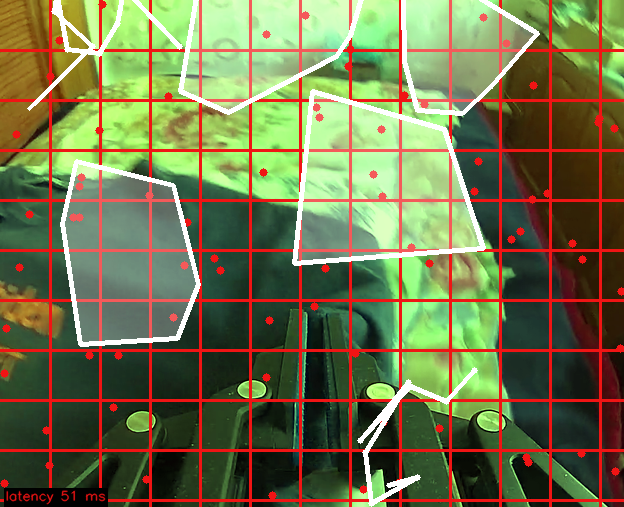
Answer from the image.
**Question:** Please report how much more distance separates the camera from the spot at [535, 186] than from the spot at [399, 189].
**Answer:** About 65.4 cm

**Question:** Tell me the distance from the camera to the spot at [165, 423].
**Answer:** About 7.2 cm

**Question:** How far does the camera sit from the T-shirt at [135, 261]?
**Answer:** About 22.9 cm

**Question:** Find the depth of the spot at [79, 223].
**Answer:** About 26.0 cm

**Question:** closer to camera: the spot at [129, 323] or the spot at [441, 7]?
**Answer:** The spot at [129, 323]

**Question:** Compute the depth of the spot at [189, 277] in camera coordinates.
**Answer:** About 21.9 cm

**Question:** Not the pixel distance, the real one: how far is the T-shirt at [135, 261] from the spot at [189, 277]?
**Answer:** About 4.7 cm

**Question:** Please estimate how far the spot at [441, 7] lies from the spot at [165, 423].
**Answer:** About 194.2 cm

